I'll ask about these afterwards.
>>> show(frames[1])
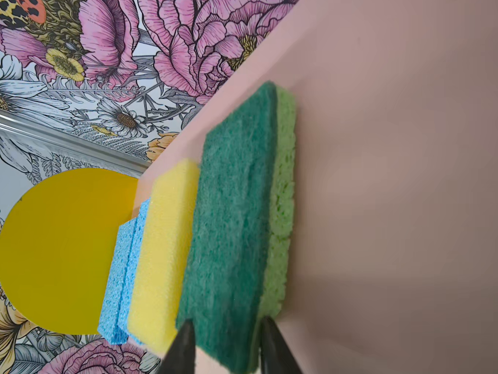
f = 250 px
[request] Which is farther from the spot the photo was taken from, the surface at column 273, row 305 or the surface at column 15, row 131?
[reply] The surface at column 15, row 131
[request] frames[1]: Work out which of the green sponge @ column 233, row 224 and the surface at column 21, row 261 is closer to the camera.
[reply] The green sponge @ column 233, row 224
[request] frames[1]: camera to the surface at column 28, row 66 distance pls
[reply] About 0.412 m
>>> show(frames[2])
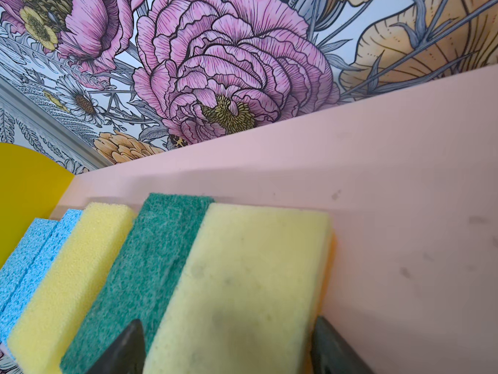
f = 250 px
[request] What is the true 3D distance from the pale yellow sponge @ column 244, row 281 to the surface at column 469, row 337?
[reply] About 0.078 m
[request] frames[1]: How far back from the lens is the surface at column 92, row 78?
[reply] About 0.434 m
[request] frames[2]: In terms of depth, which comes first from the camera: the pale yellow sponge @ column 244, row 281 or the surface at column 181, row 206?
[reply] The pale yellow sponge @ column 244, row 281
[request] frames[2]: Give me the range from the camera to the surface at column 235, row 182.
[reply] About 0.176 m
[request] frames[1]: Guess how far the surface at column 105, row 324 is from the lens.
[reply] About 0.260 m
